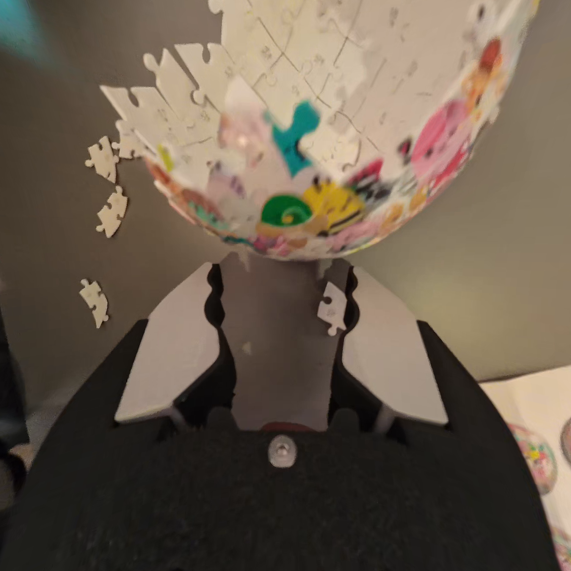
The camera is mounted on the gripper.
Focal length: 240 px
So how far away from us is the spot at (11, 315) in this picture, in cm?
Around 27.2 cm
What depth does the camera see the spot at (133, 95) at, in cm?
Around 10.0 cm
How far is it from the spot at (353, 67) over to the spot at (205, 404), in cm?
Around 9.7 cm
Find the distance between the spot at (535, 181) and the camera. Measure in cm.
Around 12.7 cm
